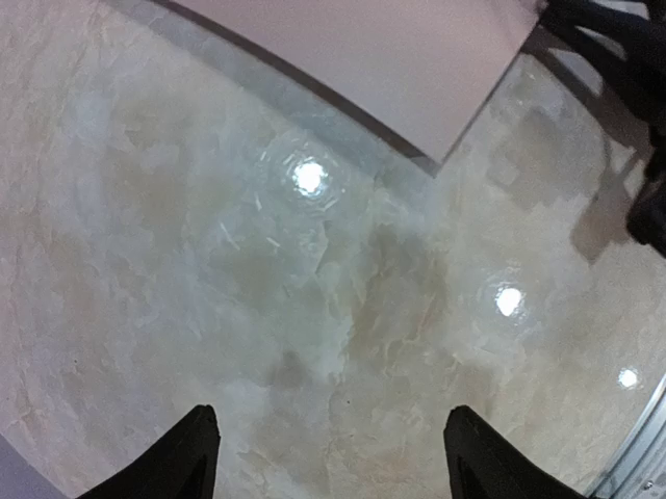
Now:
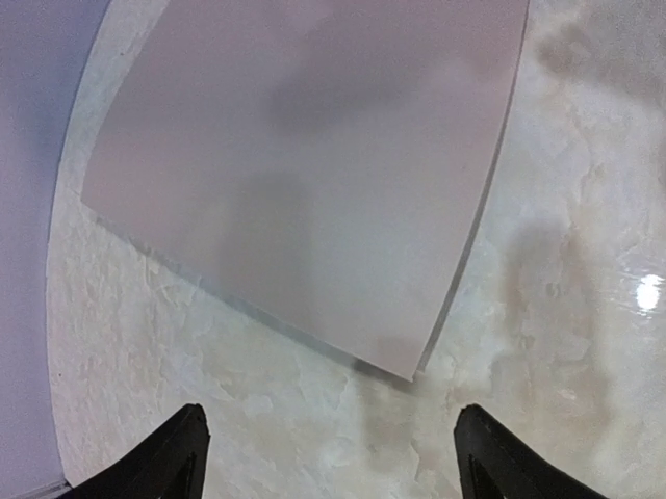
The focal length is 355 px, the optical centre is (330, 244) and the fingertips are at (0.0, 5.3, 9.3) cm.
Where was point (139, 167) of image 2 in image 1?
out of view
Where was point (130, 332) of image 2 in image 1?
[41, 78]
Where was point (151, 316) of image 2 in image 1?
[75, 58]
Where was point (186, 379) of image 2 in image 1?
[86, 126]
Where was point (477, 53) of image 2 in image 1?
out of view
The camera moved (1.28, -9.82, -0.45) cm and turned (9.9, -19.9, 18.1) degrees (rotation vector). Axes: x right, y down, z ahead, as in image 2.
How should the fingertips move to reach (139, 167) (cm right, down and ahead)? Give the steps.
Match in image 1: out of view, so can't triangulate
Estimated depth: about 26.1 cm
Right of the camera: about -15.8 cm
Down from the camera: about -6.3 cm
From the fingertips = (right, down, depth) - fingertips = (-15.8, -6.3, 26.1) - (0.0, 5.3, 9.3) = (-15.8, -11.6, 16.8) cm
Would closing now pinch that exact spot? no
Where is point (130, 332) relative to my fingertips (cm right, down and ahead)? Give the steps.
Match in image 1: (41, 78)
Lens distortion: too large to triangulate
Estimated depth: about 26.0 cm
Right of the camera: about -16.8 cm
Down from the camera: about 7.4 cm
From the fingertips = (right, down, depth) - fingertips = (-16.8, 7.4, 26.0) - (0.0, 5.3, 9.3) = (-16.8, 2.1, 16.7) cm
Would closing now pinch that exact spot? no
